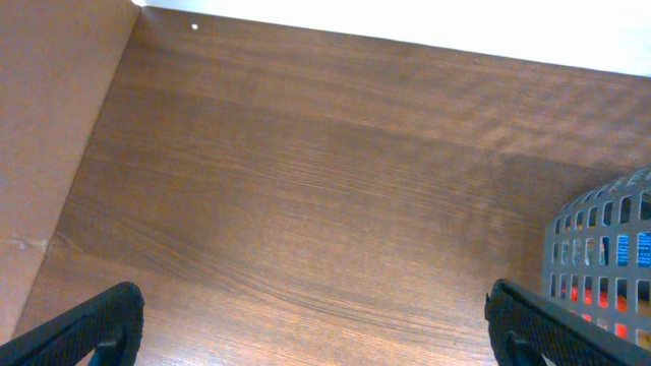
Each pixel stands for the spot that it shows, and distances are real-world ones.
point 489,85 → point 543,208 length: 19.1 centimeters
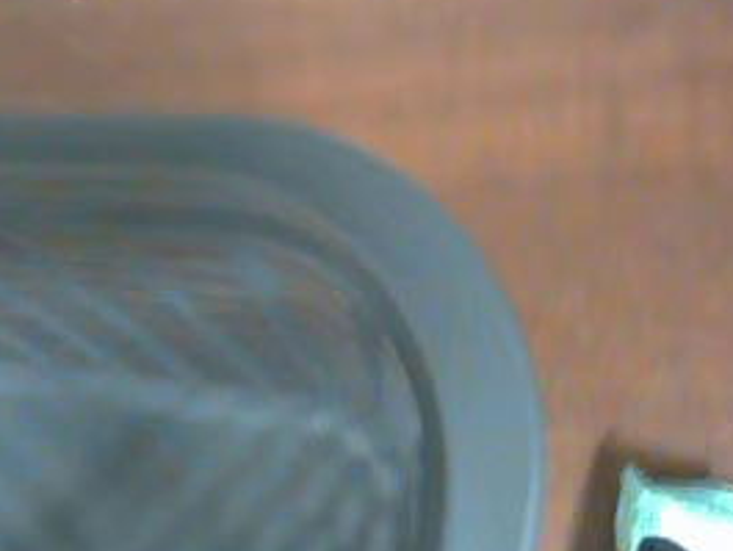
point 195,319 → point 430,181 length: 14.1 centimeters
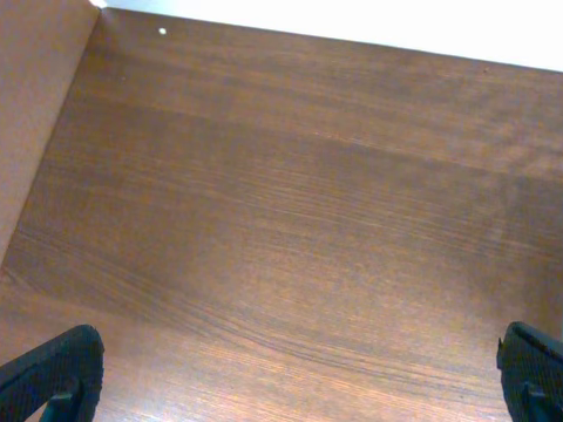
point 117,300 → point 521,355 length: 49.5 centimeters
